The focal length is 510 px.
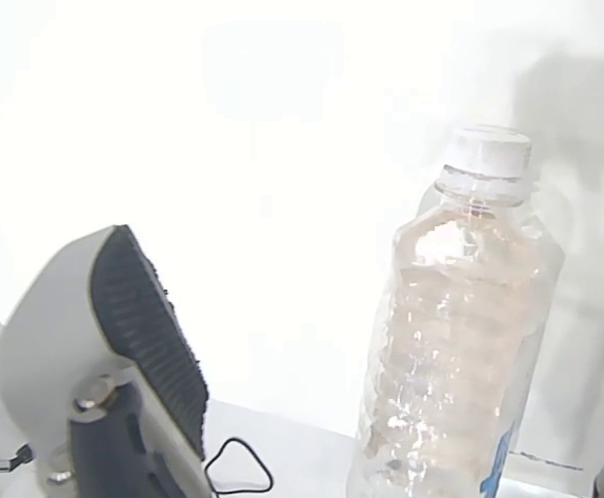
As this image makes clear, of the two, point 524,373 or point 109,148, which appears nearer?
point 524,373

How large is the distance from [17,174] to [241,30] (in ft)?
0.534

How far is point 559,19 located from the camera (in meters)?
0.164

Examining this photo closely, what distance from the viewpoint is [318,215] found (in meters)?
0.234

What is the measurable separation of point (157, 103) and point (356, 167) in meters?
0.100

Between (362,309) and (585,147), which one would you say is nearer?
(585,147)

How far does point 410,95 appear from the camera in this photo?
197 mm

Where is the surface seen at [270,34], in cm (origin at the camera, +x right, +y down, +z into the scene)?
(-1.3, -8.9, 21.2)

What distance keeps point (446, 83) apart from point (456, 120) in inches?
0.58

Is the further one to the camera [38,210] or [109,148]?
[38,210]

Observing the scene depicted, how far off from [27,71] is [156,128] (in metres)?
0.077

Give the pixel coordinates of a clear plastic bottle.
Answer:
[459,369]

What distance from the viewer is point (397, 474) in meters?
0.196

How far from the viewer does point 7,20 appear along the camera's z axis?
0.873 feet

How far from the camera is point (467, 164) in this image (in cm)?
15.4

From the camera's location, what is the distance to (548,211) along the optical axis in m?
0.189

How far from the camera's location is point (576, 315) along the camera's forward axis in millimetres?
199

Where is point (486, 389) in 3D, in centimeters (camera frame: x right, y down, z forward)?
(6.5, 5.0, 17.0)
